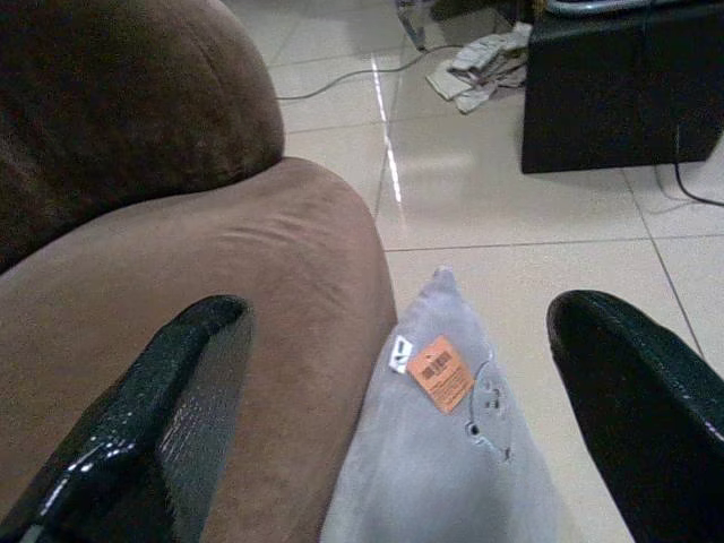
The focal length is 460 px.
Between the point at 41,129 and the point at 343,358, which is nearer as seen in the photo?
the point at 343,358

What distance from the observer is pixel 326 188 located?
22.91 inches

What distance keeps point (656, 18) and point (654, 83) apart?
0.12 meters

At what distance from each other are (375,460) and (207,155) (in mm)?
440

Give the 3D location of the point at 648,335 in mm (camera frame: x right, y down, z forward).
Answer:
(47, 11, 76)

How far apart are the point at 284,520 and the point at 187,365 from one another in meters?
0.30

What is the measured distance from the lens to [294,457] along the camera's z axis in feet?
1.13

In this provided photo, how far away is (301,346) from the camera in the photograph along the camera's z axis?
398 millimetres

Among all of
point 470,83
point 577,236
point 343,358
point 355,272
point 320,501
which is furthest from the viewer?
point 470,83

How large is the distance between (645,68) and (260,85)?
764mm

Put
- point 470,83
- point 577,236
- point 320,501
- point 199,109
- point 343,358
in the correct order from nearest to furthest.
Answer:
point 320,501 → point 343,358 → point 199,109 → point 577,236 → point 470,83

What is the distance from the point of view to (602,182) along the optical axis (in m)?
1.03

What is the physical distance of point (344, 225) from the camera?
0.52 metres

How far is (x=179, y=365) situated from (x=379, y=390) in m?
0.32

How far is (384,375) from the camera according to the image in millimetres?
379

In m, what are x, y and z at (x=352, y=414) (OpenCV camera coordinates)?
(-0.010, 0.116, 0.374)

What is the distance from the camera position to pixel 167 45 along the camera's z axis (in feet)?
1.71

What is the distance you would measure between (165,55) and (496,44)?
44.62 inches

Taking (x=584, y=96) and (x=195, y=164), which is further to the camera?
(x=584, y=96)

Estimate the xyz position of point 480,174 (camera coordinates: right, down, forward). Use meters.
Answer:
(0.283, -0.237, 1.130)

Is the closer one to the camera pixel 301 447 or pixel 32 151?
pixel 301 447

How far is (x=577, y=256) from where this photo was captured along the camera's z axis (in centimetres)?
90.6

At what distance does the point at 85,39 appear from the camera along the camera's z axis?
20.49 inches
